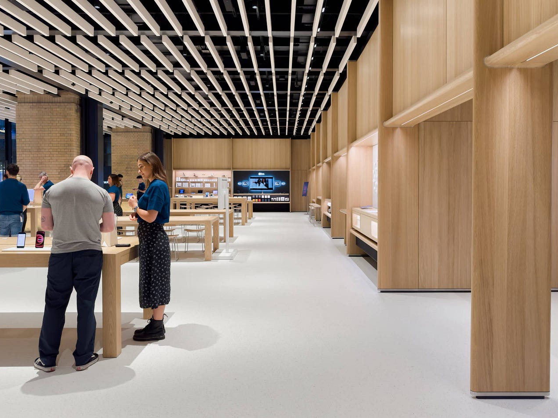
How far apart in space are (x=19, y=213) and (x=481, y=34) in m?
7.13

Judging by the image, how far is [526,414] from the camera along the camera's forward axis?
2.78 m

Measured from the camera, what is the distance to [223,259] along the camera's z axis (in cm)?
877

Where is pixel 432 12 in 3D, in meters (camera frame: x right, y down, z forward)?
(1.52, -1.95, 4.54)

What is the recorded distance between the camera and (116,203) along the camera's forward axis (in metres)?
9.62

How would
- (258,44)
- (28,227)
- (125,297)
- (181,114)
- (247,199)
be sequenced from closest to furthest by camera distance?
(125,297) < (258,44) < (28,227) < (181,114) < (247,199)

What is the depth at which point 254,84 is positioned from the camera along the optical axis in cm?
1324

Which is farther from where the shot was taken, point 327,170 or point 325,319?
point 327,170

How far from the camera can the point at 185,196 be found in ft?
69.4

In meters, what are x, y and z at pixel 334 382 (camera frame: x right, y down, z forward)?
(0.39, 1.23, 3.24)

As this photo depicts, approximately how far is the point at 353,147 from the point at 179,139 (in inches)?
604

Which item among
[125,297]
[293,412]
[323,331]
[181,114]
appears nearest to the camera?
[293,412]

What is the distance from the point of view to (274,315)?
196 inches

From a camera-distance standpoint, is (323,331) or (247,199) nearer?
(323,331)

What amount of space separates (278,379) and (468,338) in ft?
6.41

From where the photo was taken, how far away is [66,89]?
1268 centimetres

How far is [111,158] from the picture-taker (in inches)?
798

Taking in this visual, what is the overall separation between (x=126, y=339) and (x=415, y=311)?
3.06m

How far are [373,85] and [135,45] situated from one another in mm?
4783

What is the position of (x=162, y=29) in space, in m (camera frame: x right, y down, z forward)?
(-2.06, -3.18, 8.16)

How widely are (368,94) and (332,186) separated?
14.7ft

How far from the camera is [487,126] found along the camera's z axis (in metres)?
2.99

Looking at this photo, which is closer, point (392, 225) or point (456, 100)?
point (456, 100)
